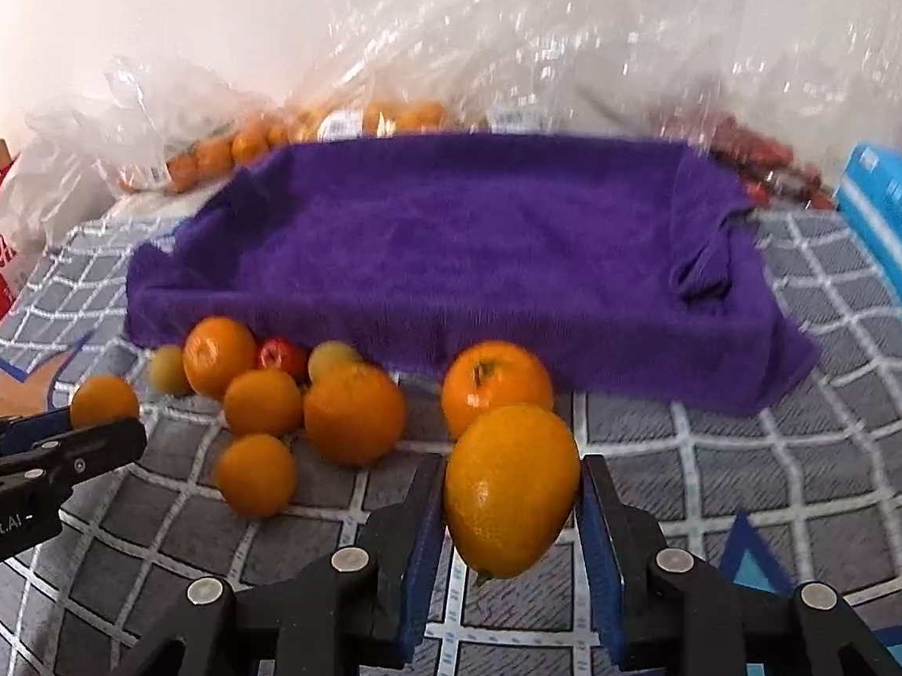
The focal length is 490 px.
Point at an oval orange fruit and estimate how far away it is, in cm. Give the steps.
Pixel: (487, 376)
Opposite edges: (440, 399), (544, 368)
Size in pixels = √((544 - 440)² + (399 - 368)²) = 109 px
Real size ≈ 4.0 cm
Distance = focal length · real size / size in pixels = 490 · 4.0 / 109 = 18.0 cm
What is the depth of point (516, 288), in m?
0.257
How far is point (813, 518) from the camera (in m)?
0.152
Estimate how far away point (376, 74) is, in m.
0.386
